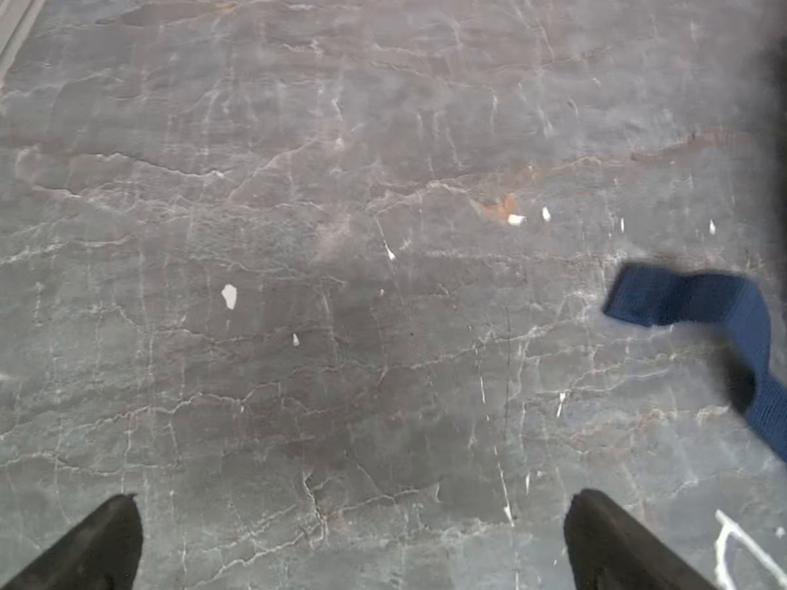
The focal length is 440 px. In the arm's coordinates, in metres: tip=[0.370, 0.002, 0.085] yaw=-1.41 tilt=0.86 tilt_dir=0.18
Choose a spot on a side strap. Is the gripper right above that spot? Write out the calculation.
Side strap: pixel (679, 303)
Spot straight below the gripper: (355, 508)
Error right in the picture ≈ 0.122 m
Error up in the picture ≈ 0.065 m
Picture right, in the arm's axes = (cos(yaw), sin(yaw)) = (cos(-1.41), sin(-1.41)) = (0.160, -0.987)
Picture up, in the arm's axes = (-sin(yaw), cos(yaw)) = (0.987, 0.160)
Move = error right × picture right + error up × picture up = 0.122 × (0.160, -0.987) + 0.065 × (0.987, 0.160) = (0.084, -0.110) m
Goal = tip + move = (0.370, 0.002) + (0.084, -0.110) = (0.454, -0.108) m
Length of the move = √(0.084² + (-0.110)²) = 0.138 m
Lined up (within 0.02 m)? 0.138 ≥ 0.02, so no
